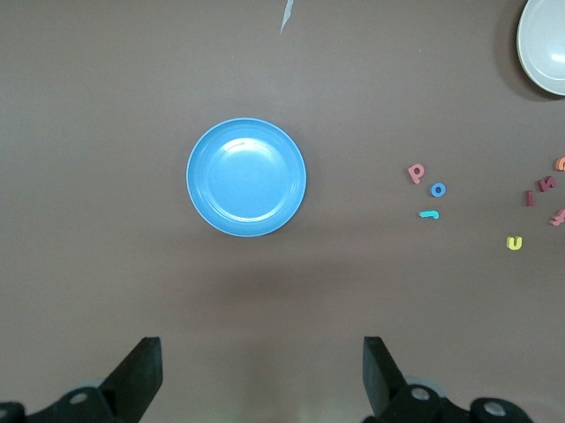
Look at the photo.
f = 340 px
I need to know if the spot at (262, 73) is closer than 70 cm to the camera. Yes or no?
yes
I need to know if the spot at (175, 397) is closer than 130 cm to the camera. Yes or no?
yes
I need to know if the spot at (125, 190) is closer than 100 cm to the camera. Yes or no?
yes
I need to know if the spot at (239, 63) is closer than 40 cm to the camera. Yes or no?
no
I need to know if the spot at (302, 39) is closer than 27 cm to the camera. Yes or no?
no
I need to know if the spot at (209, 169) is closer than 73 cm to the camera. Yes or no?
yes
